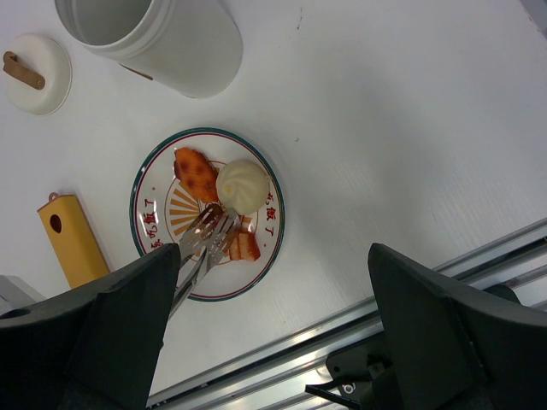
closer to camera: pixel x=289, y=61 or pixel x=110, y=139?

pixel x=289, y=61

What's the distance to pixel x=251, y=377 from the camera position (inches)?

15.7 inches

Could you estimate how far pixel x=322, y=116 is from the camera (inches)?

14.1 inches

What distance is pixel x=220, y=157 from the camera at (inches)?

15.2 inches

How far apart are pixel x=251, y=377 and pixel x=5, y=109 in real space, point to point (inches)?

20.5 inches

